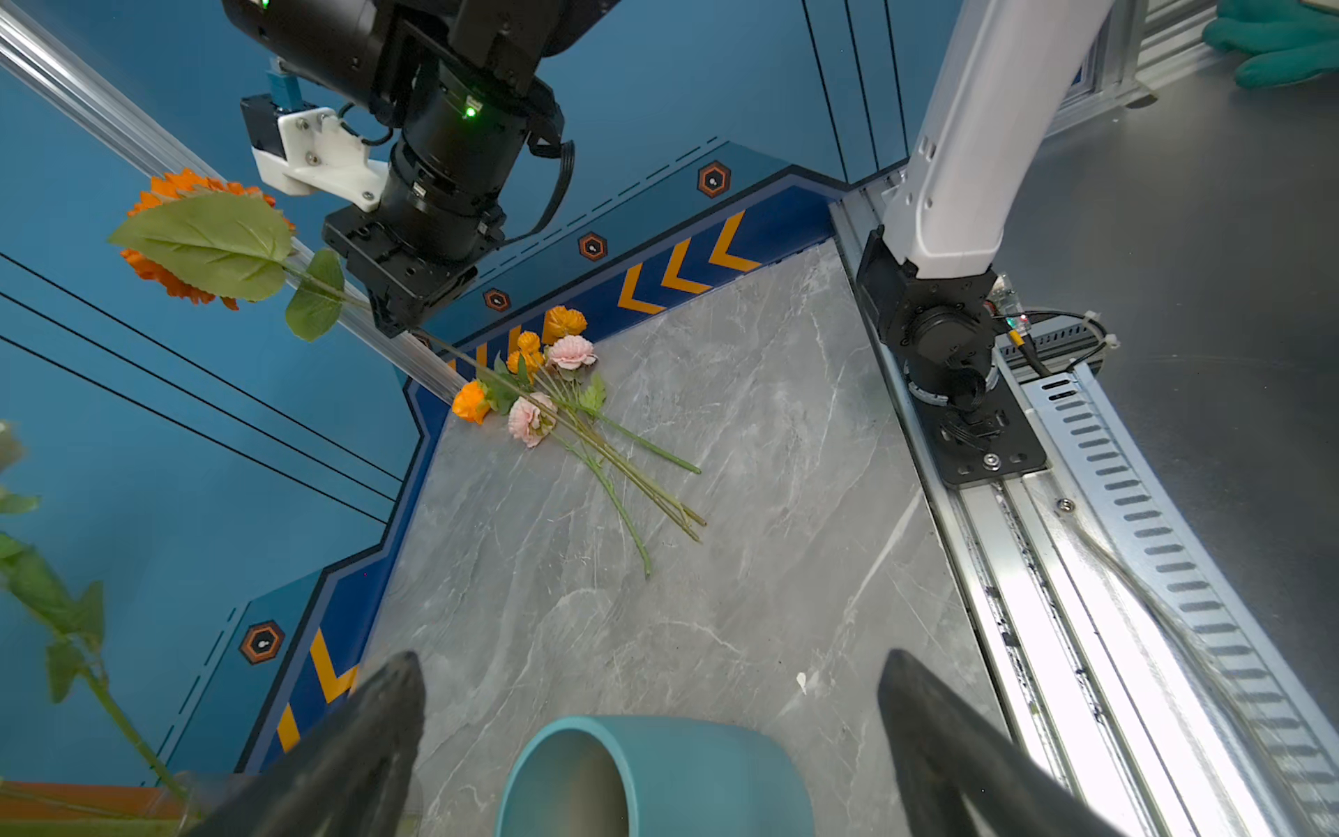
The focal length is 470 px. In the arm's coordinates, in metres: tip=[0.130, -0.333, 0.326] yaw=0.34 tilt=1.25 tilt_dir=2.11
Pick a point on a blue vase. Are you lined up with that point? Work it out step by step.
Blue vase: pixel (625, 757)
Spot straight below the gripper: (897, 800)
Error right in the picture ≈ -0.069 m
Error up in the picture ≈ 0.003 m
Picture right, in the arm's axes = (cos(yaw), sin(yaw)) = (cos(0.34), sin(0.34)) = (0.943, 0.333)
Picture up, in the arm's axes = (-sin(yaw), cos(yaw)) = (-0.333, 0.943)
Move = error right · picture right + error up · picture up = -0.069 · (0.943, 0.333) + 0.003 · (-0.333, 0.943) = (-0.066, -0.020) m
New position = tip + move = (0.130, -0.333) + (-0.066, -0.020) = (0.064, -0.353) m
Length of the move = √((-0.066)² + (-0.020)²) = 0.069 m
Lined up (within 0.02 m)? 0.069 ≥ 0.02, so no
